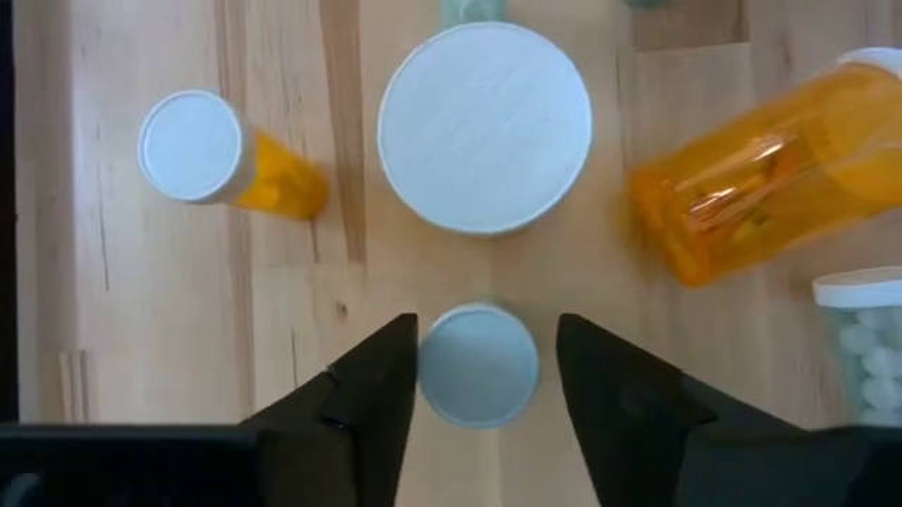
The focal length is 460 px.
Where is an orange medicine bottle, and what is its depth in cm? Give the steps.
Position in the image: (791, 173)
Endpoints: (757, 109), (819, 234)
Size in the image = √((819 - 757)² + (234 - 109)²) = 140 px
True size ≈ 3.8 cm
Depth = focal length · true size / size in the image = 460 · 3.8 / 140 = 12.5 cm
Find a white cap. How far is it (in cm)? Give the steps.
Position in the image: (195, 140)
Endpoints: (138, 146), (254, 146)
Size in the image = 254 - 138 = 116 px
True size ≈ 2.6 cm
Depth = focal length · true size / size in the image = 460 · 2.6 / 116 = 10.3 cm
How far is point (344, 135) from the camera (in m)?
0.163
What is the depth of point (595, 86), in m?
0.155
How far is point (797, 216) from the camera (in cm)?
12.0
